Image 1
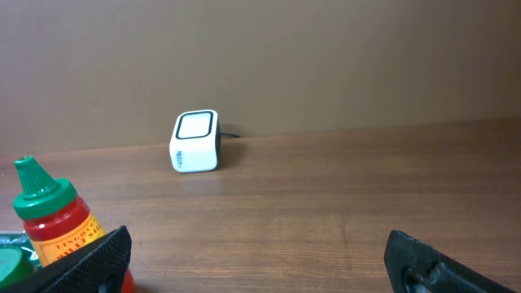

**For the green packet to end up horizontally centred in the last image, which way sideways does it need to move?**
Right.

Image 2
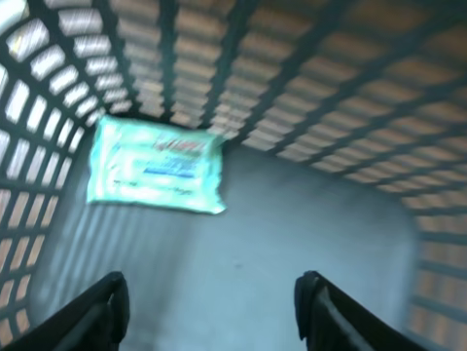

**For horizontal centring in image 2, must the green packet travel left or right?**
Right.

